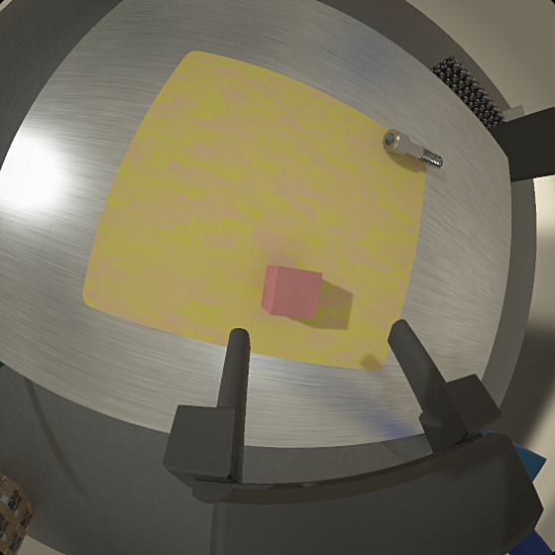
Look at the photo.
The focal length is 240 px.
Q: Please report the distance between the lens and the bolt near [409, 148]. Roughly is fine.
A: Its depth is about 23 cm.
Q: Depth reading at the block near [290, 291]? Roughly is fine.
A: Depth: 19 cm.
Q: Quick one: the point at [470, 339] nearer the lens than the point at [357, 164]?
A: No.
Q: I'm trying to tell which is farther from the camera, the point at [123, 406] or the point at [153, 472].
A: I'd go with the point at [153, 472].
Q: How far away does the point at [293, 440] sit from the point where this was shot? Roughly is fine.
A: Estimated at 24 cm.
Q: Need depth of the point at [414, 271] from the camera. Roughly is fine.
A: The camera is 27 cm from the point at [414, 271].
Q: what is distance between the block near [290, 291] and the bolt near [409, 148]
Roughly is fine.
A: 23 cm or so.
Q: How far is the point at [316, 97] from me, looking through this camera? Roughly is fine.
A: It's 22 cm away.
